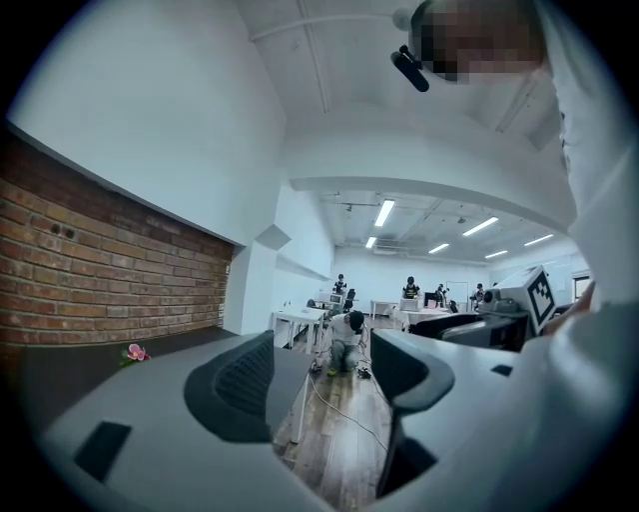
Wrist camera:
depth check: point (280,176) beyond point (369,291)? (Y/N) N
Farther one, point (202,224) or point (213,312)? point (213,312)
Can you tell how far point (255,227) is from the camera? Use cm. approx. 115 cm
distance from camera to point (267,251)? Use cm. approx. 136 cm
